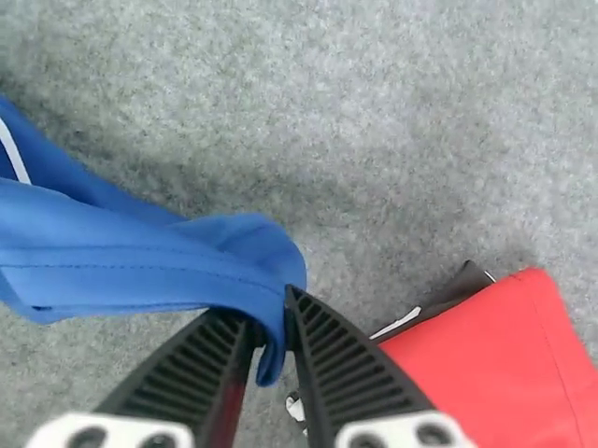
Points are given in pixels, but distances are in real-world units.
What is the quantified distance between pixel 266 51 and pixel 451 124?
0.144 meters

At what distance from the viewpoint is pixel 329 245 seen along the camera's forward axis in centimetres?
29.2

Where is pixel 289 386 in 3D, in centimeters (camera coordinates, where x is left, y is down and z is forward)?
(0.5, 11.2, 28.5)

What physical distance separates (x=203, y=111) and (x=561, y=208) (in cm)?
28.7

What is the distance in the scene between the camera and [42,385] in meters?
0.249

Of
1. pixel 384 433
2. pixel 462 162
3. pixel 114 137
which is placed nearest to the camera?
pixel 384 433

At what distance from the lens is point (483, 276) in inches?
11.99

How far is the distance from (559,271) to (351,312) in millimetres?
180

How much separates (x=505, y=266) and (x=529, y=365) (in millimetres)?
86

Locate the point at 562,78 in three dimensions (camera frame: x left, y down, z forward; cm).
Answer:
(-21.3, -11.3, 33.8)

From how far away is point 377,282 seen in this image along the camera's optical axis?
0.301m

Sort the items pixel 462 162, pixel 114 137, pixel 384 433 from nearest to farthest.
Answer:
1. pixel 384 433
2. pixel 114 137
3. pixel 462 162

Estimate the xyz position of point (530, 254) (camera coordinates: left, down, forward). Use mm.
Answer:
(-184, 27, 334)

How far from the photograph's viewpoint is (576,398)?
0.274 metres

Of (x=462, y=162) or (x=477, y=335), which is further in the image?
(x=462, y=162)

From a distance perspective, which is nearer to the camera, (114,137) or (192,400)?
(192,400)

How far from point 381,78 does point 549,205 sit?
0.171 meters

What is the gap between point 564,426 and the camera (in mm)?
271

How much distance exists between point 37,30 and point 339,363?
0.853 ft

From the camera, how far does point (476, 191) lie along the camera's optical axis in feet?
1.052

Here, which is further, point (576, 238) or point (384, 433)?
point (576, 238)

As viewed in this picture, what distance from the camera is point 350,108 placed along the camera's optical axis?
29.4cm

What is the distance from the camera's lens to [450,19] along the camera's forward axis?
1.020ft
